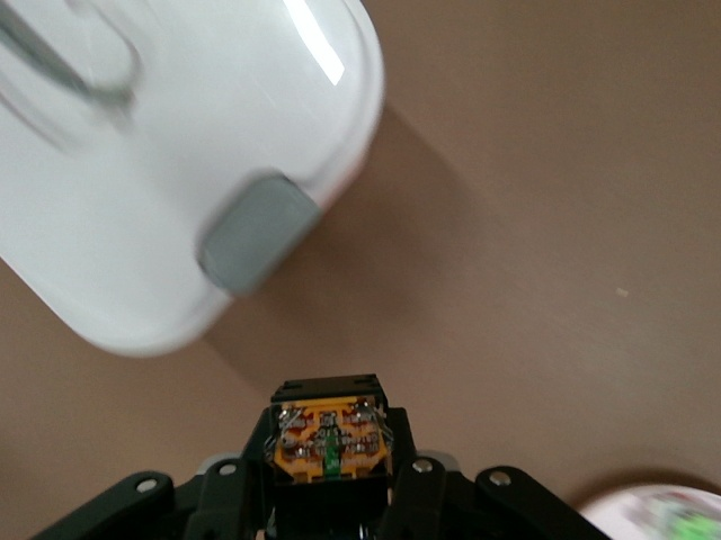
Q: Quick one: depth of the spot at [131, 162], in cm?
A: 23.2
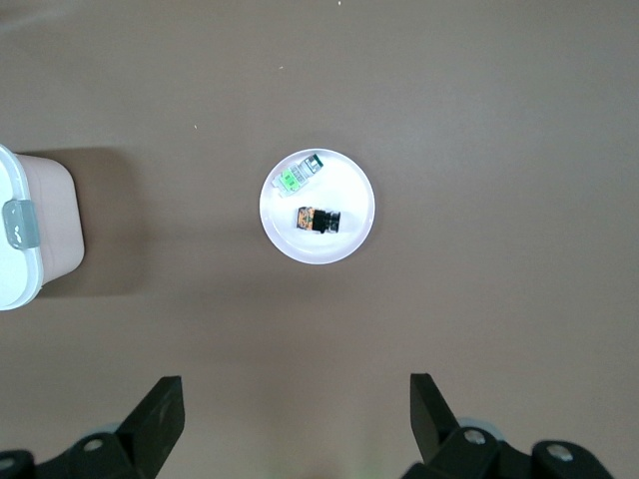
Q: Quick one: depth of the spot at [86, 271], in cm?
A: 68.4
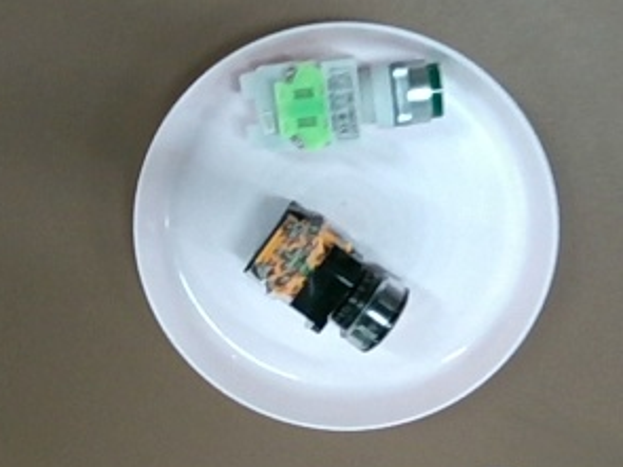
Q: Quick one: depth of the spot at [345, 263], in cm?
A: 35.4
